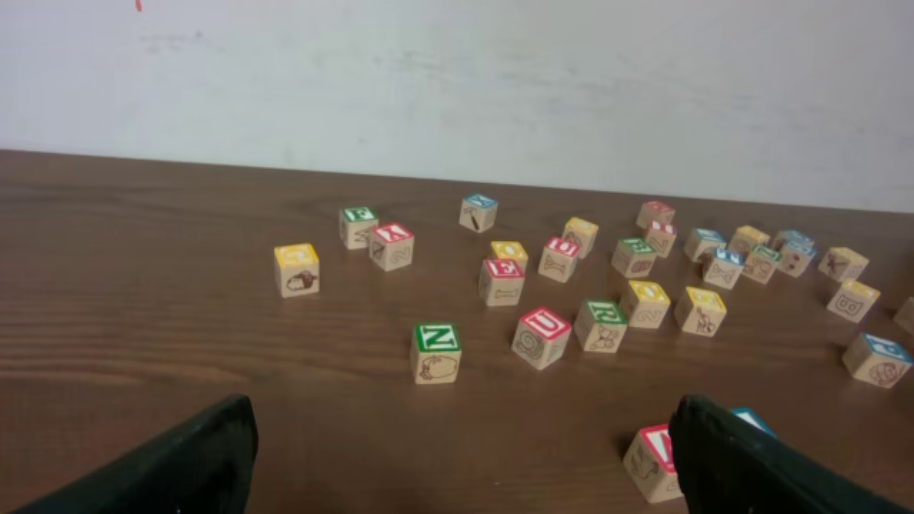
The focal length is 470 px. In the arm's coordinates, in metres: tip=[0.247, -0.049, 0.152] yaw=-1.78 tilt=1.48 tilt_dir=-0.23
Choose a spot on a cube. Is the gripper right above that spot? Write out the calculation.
Cube: at (653, 460)
Spot straight below the gripper: below the picture
Error right in the picture ≈ 0.134 m
Error up in the picture ≈ 0.101 m
Picture right, in the arm's axes = (cos(yaw), sin(yaw)) = (cos(-1.78), sin(-1.78)) = (-0.208, -0.978)
Picture up, in the arm's axes = (-sin(yaw), cos(yaw)) = (0.978, -0.208)
Move = error right × picture right + error up × picture up = 0.134 × (-0.208, -0.978) + 0.101 × (0.978, -0.208) = (0.071, -0.152) m
New position = tip + move = (0.247, -0.049) + (0.071, -0.152) = (0.318, -0.201) m
Length of the move = √(0.071² + (-0.152)²) = 0.168 m
Lined up (within 0.02 m)? 0.168 ≥ 0.02, so no
